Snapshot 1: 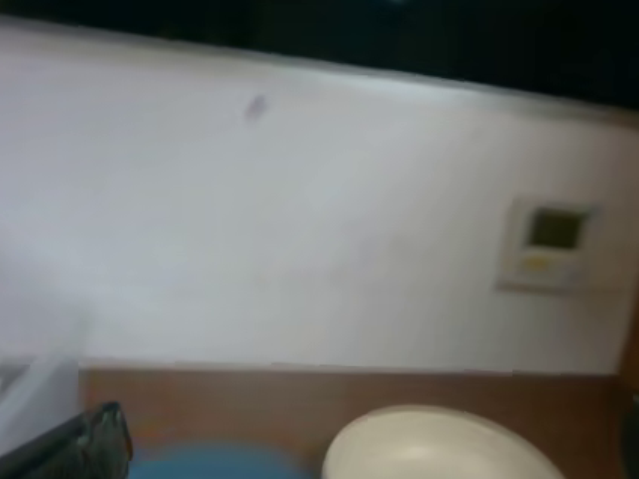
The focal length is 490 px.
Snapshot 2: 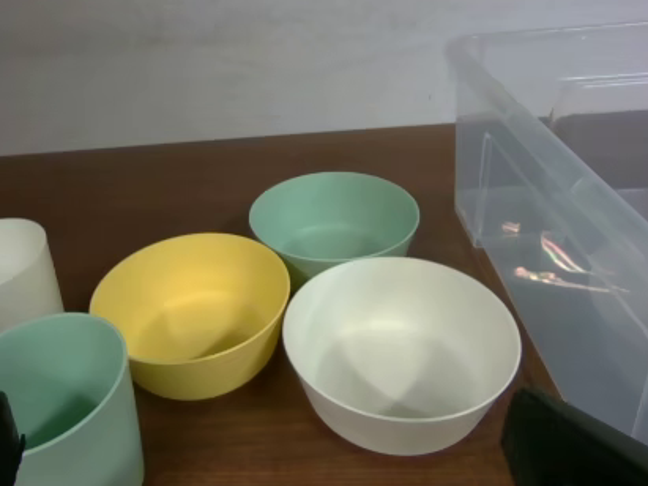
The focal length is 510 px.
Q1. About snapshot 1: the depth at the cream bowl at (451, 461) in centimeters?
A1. The distance from the camera to the cream bowl at (451, 461) is 46.5 cm.

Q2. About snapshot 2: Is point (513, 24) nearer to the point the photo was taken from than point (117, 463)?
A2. No

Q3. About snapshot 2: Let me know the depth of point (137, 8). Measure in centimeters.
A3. Relative to the camera, point (137, 8) sits at a depth of 51.8 cm.

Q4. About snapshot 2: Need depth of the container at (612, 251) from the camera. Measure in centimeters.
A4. The distance between the lens and the container at (612, 251) is 20.5 cm.

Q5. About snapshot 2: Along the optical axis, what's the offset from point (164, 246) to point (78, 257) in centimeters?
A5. With point (164, 246) set to zero depth, point (78, 257) sits at 7.2 cm.

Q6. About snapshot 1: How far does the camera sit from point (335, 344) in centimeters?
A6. The camera is separated from point (335, 344) by 66.2 cm.

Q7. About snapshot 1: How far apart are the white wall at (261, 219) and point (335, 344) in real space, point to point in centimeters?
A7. The real-world distance between the white wall at (261, 219) and point (335, 344) is approximately 19.7 cm.

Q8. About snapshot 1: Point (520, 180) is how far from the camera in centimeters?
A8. The distance from the camera to point (520, 180) is 63.6 cm.

